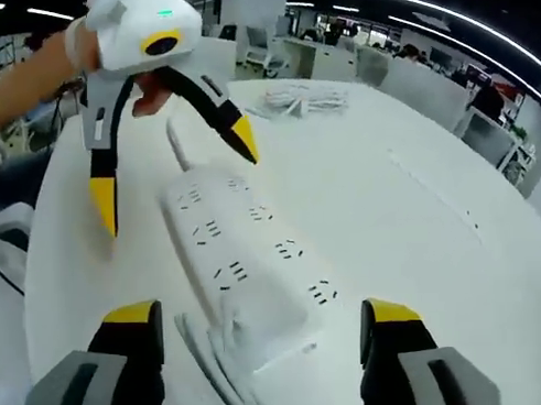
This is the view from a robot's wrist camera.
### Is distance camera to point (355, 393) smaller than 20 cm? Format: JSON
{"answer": true}

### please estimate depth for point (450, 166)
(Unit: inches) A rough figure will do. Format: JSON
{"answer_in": 17}

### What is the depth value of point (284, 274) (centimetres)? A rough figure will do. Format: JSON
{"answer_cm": 17}

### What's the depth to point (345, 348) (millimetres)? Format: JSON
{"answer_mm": 148}

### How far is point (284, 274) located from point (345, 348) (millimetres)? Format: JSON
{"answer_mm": 78}

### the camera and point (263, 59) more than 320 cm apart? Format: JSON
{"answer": false}

